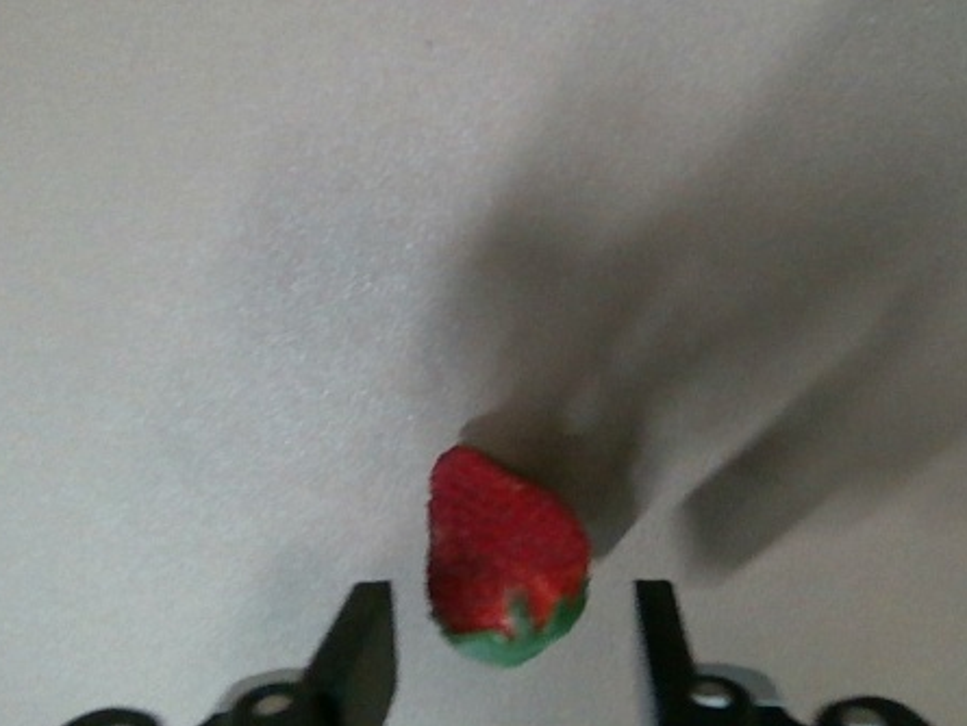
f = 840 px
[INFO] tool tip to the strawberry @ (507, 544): 2.6 cm.
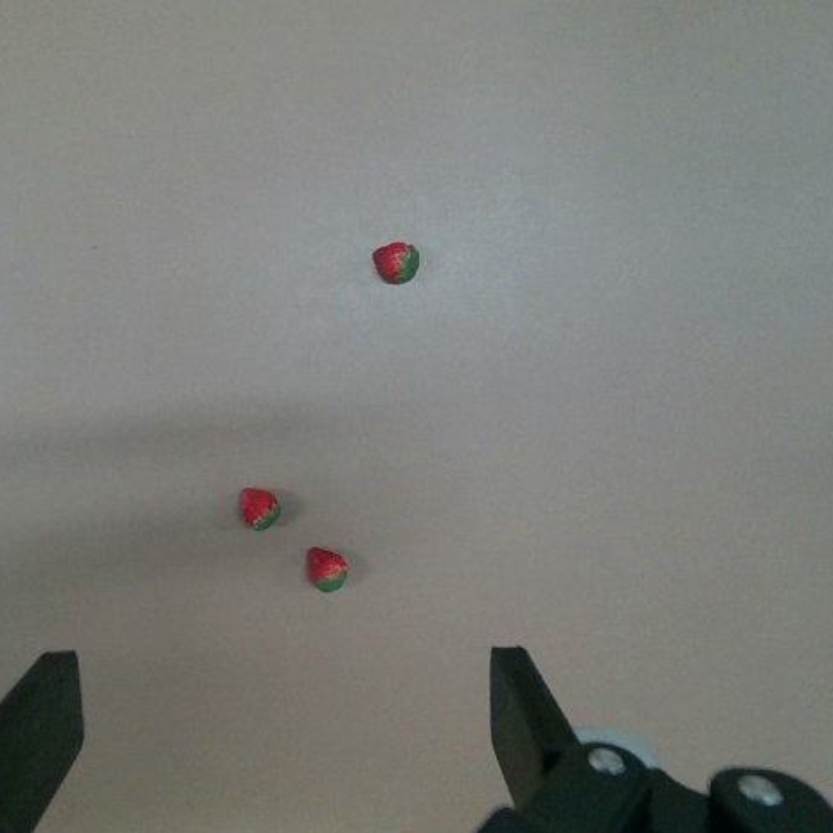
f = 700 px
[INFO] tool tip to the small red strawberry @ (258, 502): 40.8 cm.
